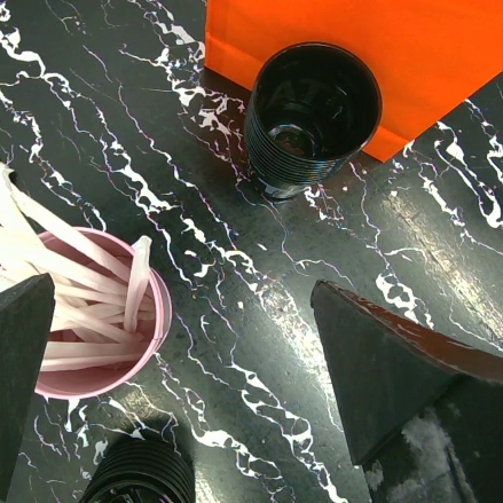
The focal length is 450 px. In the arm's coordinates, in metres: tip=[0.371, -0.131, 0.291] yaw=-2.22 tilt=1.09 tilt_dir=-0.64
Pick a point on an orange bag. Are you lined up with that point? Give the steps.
Orange bag: pixel (435, 22)
Where the gripper would land if lowered straight down: (189, 317)
Offset right in the picture ≈ 0.143 m
Offset up in the picture ≈ 0.167 m
Picture right, in the arm's axes = (cos(yaw), sin(yaw)) = (cos(-2.22), sin(-2.22)) = (-0.605, -0.797)
Picture up, in the arm's axes = (-sin(yaw), cos(yaw)) = (0.797, -0.605)
Move = offset right * picture right + offset up * picture up = 0.143 * (-0.605, -0.797) + 0.167 * (0.797, -0.605) = (0.047, -0.215) m
New position = tip + move = (0.371, -0.131) + (0.047, -0.215) = (0.418, -0.346) m
Length of the move = sqrt(0.047^2 + (-0.215)^2) = 0.220 m
Lined up (within 0.02 m)? 0.220 >= 0.02, so no
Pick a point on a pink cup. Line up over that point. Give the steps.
Pink cup: pixel (81, 383)
Where the gripper would land if lowered straight down: (189, 317)
Offset right in the picture ≈ -0.072 m
Offset up in the picture ≈ -0.048 m
Picture right, in the arm's axes = (cos(yaw), sin(yaw)) = (cos(-2.22), sin(-2.22)) = (-0.605, -0.797)
Picture up, in the arm's axes = (-sin(yaw), cos(yaw)) = (0.797, -0.605)
Move = offset right * picture right + offset up * picture up = -0.072 * (-0.605, -0.797) + (-0.048) * (0.797, -0.605) = (0.005, 0.086) m
New position = tip + move = (0.371, -0.131) + (0.005, 0.086) = (0.376, -0.045) m
Length of the move = sqrt(0.005^2 + 0.086^2) = 0.086 m
Lined up already (within 0.02 m)? 0.086 >= 0.02, so no
